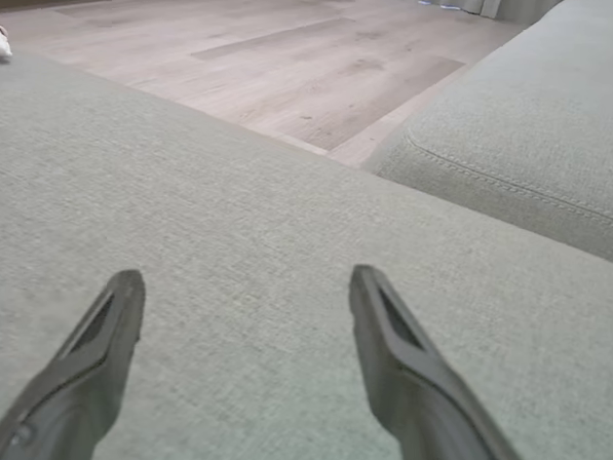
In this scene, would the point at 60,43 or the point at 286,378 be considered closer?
the point at 286,378

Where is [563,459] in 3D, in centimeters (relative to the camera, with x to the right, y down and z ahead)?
(7.5, 6.8, 15.7)

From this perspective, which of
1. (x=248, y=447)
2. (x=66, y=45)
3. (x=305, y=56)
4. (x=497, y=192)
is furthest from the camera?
(x=305, y=56)

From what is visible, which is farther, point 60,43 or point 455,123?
point 60,43

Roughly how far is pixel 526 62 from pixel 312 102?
867mm

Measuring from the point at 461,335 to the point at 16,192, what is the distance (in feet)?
0.664

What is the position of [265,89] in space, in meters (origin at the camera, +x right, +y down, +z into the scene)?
(-0.129, -0.432, 1.569)

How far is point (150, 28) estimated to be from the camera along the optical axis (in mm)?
1979

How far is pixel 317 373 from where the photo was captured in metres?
0.165

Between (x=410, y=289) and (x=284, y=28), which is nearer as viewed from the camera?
(x=410, y=289)

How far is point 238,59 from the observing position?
1787 mm

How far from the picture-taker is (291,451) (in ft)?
0.460

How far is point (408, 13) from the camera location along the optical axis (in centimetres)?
298.7

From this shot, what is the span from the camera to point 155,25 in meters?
2.018

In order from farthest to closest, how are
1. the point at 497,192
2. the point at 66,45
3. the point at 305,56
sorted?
1. the point at 305,56
2. the point at 66,45
3. the point at 497,192

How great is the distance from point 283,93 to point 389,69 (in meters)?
0.564

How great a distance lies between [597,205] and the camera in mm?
445

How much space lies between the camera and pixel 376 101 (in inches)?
64.32

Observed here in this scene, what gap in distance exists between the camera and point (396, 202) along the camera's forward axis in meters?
0.293

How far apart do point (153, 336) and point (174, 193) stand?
0.330 feet

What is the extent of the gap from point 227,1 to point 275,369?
2.739 meters

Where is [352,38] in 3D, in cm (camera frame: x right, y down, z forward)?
(19.6, -84.1, 228.7)

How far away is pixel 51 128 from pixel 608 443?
0.304 meters
